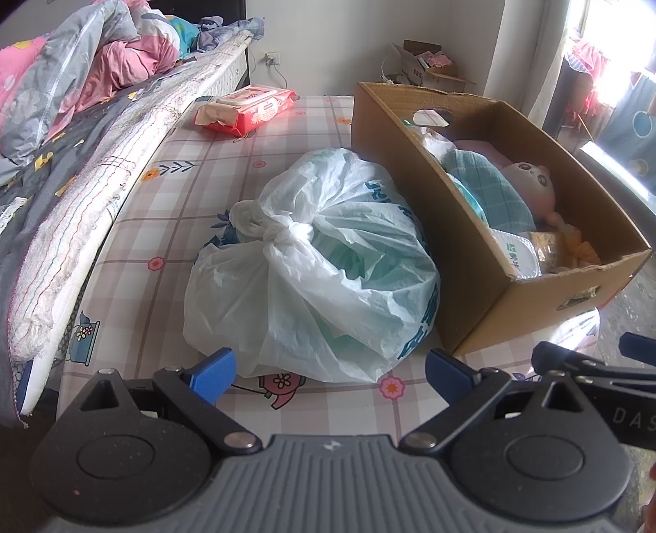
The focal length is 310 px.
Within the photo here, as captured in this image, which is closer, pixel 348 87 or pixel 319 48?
pixel 319 48

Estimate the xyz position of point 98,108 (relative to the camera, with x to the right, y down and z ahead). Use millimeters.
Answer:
(-729, -536, 633)

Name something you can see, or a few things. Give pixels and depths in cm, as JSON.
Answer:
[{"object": "wipes pack", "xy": [245, 109], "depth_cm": 46.3}, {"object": "knotted bag", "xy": [312, 261], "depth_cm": 19.2}]

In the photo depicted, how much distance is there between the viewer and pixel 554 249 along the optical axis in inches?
11.76

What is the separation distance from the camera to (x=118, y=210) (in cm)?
35.6

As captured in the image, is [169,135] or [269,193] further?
[169,135]

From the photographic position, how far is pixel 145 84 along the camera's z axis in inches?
28.47

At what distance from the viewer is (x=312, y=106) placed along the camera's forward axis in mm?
590

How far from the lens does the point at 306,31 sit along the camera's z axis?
4.730ft

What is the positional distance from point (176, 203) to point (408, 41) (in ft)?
6.585

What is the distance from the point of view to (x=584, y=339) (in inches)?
11.03

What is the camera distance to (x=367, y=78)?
1.745 m

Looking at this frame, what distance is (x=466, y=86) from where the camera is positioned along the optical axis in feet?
4.723

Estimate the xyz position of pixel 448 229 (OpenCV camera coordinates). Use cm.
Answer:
(9.4, -4.0, 23.1)

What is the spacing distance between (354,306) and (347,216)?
0.072m

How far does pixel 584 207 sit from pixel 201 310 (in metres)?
0.482

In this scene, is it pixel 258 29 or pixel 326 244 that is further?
pixel 258 29

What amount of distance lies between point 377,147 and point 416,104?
0.529 feet
